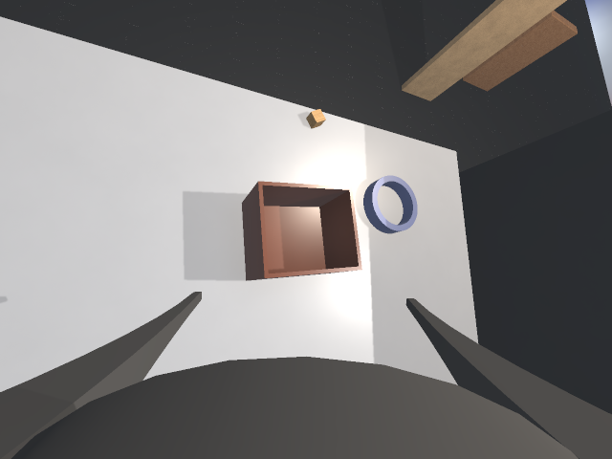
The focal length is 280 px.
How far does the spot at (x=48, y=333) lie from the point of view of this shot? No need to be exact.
28 cm
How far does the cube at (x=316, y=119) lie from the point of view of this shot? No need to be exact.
44 cm
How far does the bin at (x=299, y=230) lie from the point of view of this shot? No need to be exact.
41 cm
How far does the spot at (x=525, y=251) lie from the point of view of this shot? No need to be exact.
58 cm
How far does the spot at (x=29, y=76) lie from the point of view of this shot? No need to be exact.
31 cm
